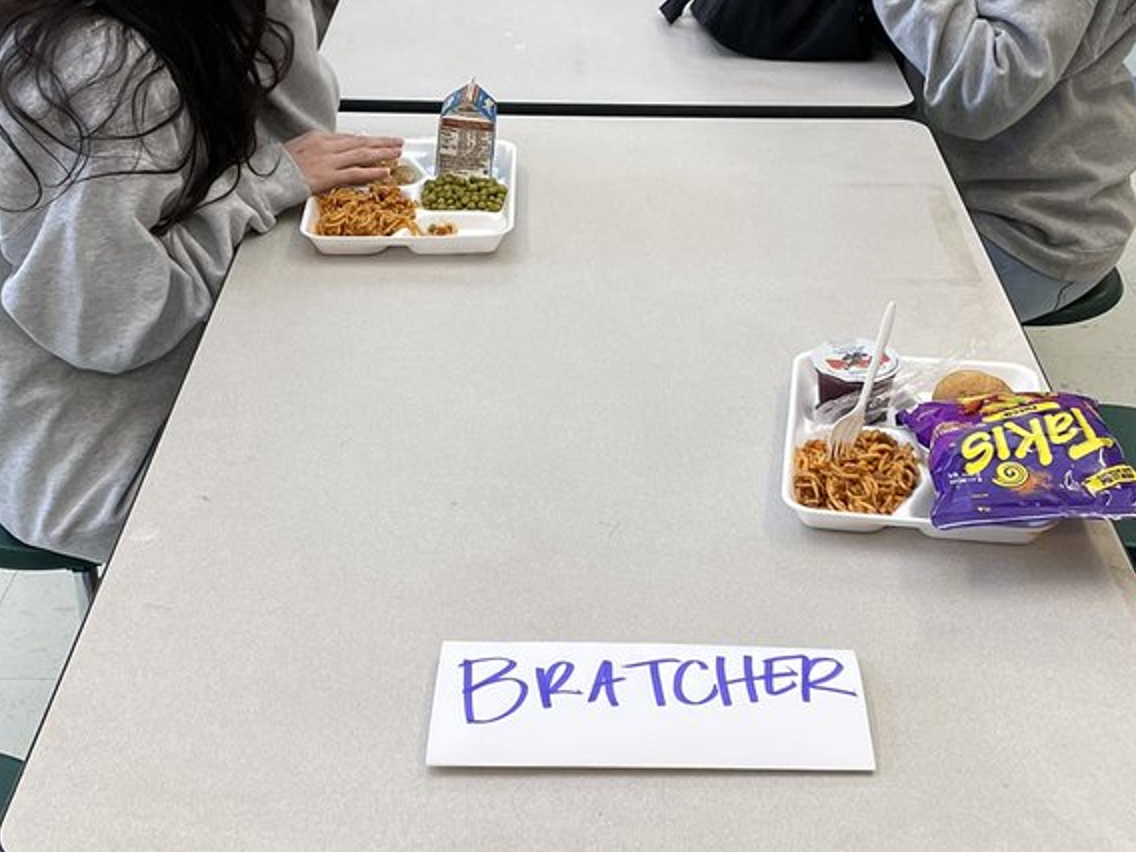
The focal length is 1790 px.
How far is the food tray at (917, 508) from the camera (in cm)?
152.6
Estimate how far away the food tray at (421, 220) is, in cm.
185.9
